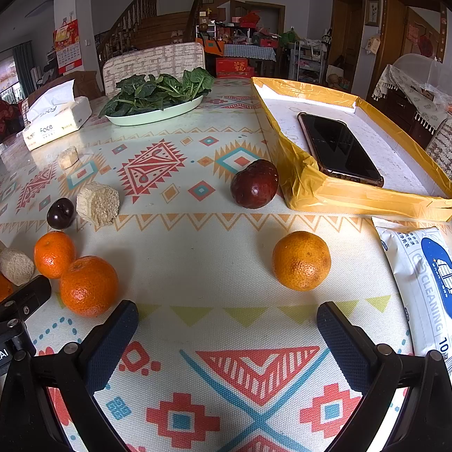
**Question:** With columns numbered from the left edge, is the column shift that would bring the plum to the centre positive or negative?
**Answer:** Positive

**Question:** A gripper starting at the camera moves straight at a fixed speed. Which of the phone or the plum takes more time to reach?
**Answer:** The phone

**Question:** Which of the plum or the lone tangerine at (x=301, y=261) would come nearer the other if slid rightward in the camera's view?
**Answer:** The plum

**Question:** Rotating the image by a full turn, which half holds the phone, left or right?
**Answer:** Right

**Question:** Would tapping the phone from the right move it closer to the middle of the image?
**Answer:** Yes

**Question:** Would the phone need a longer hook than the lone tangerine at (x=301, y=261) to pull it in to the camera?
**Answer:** Yes

